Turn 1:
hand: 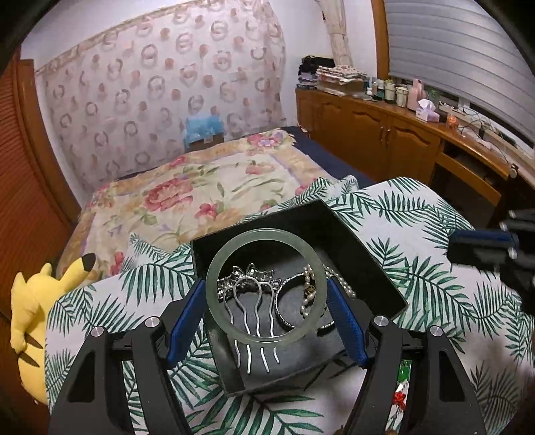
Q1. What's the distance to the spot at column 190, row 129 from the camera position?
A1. approximately 1.630 meters

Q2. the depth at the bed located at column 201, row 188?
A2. approximately 0.893 meters

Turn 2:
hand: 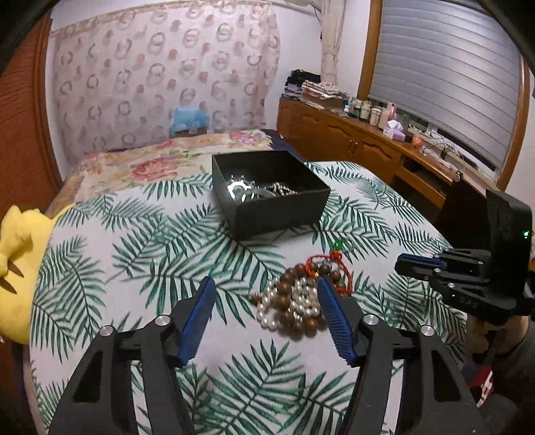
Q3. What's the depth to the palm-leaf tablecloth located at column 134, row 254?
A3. approximately 0.207 meters

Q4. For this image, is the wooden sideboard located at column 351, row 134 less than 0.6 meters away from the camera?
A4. nope

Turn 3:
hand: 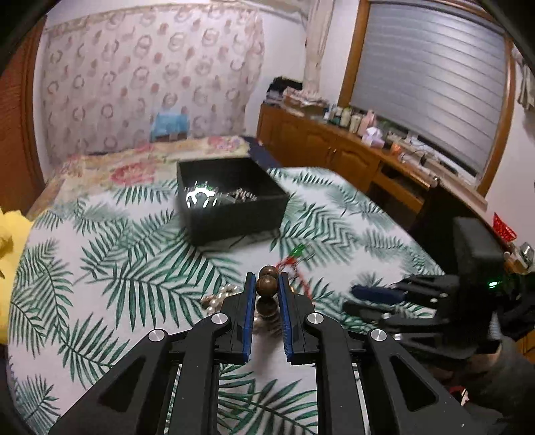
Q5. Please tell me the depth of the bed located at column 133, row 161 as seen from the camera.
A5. approximately 0.995 meters

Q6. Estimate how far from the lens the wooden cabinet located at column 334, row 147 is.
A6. approximately 1.383 meters

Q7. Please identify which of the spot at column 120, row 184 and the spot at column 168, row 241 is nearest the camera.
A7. the spot at column 168, row 241

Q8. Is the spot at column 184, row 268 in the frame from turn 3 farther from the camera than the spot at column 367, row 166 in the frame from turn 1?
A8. nope

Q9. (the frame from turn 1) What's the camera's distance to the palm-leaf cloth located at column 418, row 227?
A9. approximately 0.225 meters

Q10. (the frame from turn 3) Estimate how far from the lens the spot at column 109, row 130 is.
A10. approximately 1.345 meters

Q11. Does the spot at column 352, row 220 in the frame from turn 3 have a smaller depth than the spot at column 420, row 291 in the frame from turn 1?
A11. nope

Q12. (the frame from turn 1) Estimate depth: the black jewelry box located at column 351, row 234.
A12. approximately 0.158 meters

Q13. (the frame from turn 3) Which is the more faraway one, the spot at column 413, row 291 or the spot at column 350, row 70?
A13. the spot at column 350, row 70

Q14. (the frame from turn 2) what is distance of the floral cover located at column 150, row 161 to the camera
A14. approximately 1.002 meters

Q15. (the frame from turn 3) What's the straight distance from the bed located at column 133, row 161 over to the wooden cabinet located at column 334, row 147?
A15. approximately 1.366 meters

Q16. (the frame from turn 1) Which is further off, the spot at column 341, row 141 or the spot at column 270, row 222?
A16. the spot at column 341, row 141

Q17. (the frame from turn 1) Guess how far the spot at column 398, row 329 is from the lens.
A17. approximately 0.064 meters

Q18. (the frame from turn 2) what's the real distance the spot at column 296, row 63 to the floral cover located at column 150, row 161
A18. approximately 1.866 meters

